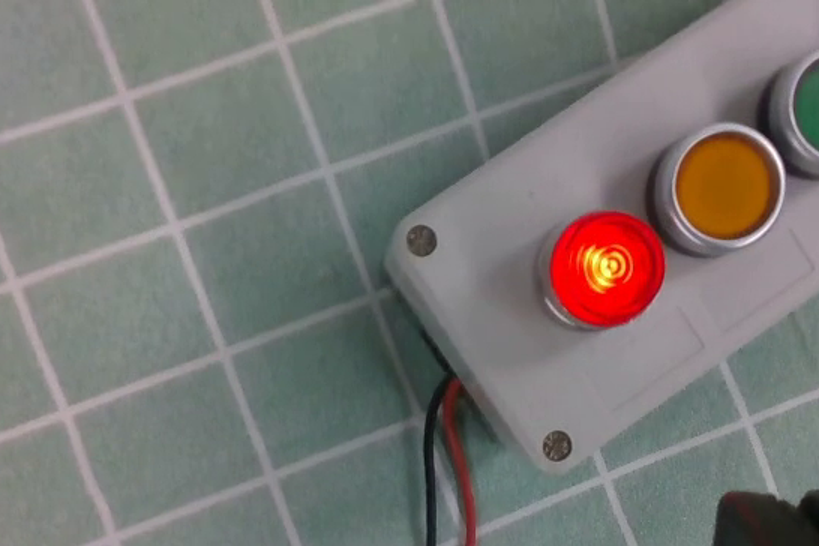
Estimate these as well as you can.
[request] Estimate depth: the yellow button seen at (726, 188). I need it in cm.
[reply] Around 21 centimetres
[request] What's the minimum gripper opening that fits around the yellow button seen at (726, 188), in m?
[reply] Around 0.02 metres
